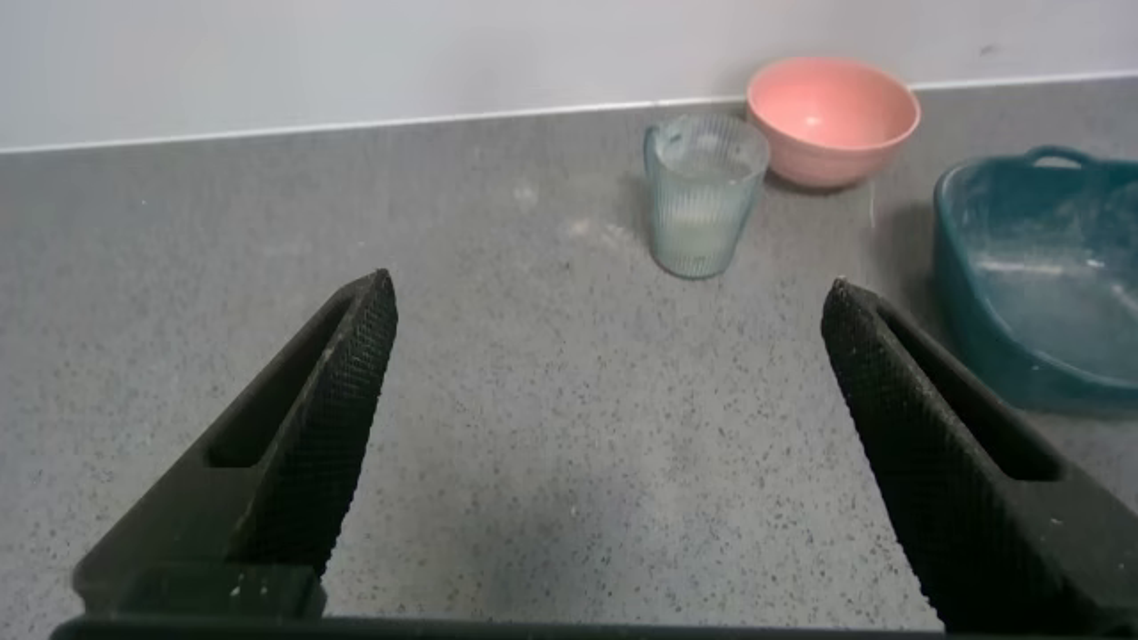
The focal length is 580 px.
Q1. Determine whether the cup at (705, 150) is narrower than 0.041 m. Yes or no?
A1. No

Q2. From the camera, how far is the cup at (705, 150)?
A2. 460 mm

